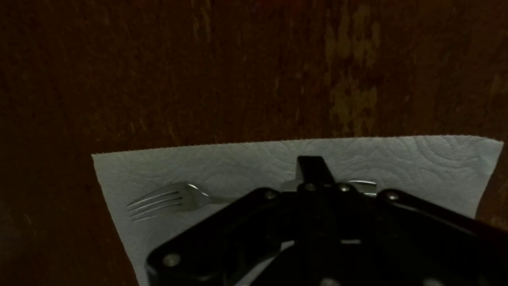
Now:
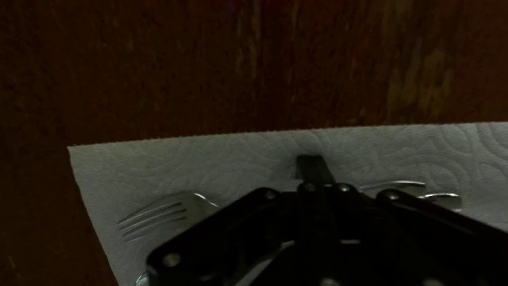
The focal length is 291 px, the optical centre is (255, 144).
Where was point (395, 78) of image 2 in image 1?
[330, 33]
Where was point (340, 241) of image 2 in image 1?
on the gripper
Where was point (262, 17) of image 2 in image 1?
out of view
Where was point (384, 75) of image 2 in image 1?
[320, 32]
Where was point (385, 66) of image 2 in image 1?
[320, 24]
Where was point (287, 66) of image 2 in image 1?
[236, 30]
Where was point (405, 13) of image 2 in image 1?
out of view
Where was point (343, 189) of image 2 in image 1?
on the gripper
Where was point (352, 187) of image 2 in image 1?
on the gripper
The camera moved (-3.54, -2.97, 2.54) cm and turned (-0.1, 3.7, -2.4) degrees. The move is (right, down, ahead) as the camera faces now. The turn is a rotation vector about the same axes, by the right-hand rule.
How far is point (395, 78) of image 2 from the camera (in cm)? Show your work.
Match in image 1: (330, 33)
Lens distortion: small
Corrected for the turn = (330, 33) rotated by (0.1, -3.7, 2.4) degrees = (315, 37)
Shift in x = 315 - 395 = -80 px
Pixels from centre = 315 - 255 = 60 px
Depth = (focal length * move right - pixels from centre * move ahead) / shift = (291 * (-3.54) - 60 * 2.54) / (-80) = (-1030.14 - 152.4) / (-80) = -1182.54 / (-80) = 14.8 cm
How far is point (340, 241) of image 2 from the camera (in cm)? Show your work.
Match in image 1: it moves with the camera, so can't triangulate
Depth: about 8.8 cm
